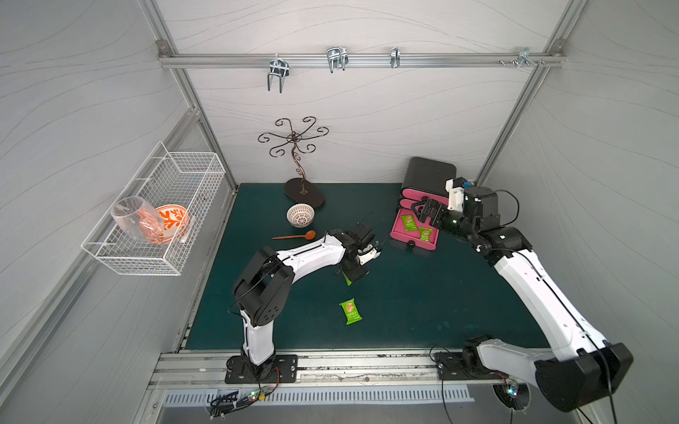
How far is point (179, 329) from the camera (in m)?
0.87
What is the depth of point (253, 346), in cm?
58.0
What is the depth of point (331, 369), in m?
0.76
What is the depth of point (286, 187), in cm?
121.4
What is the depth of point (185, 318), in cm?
89.3
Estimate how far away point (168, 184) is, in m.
0.78
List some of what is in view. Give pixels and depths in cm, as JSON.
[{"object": "green cookie pack bottom", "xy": [349, 308], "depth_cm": 85.6}, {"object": "white patterned small bowl", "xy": [300, 216], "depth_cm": 110.4}, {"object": "orange patterned bowl", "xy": [175, 219], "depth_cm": 68.6}, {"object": "aluminium base rail", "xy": [185, 371], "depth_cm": 75.7}, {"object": "white wire basket", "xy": [152, 227], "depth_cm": 55.8}, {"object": "clear glass cup", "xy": [145, 225], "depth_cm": 55.9}]
